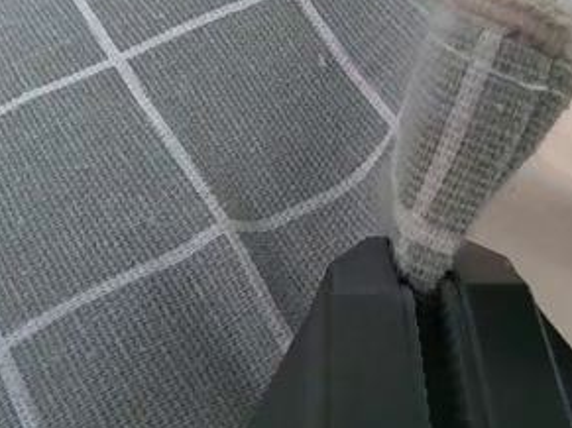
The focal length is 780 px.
[request] closer one? the surface at (525, 71) / the surface at (24, 224)
[reply] the surface at (525, 71)
[request] How far back from the lens is the surface at (348, 8)?
[reply] ~0.134 metres
[request] From the camera's point of view, is the surface at (333, 107) more than 0.054 metres away? Answer yes or no.
[reply] yes
[request] Estimate depth: the surface at (238, 321).
[reply] ~0.107 metres
[request] How far off is the surface at (2, 214) from the surface at (525, 71)?
[reply] ~0.086 metres
[request] How far off is the surface at (2, 214) from whoever took this picture?
[reply] ~0.124 metres
[request] Give me the depth of the surface at (352, 46).
[reply] ~0.130 metres
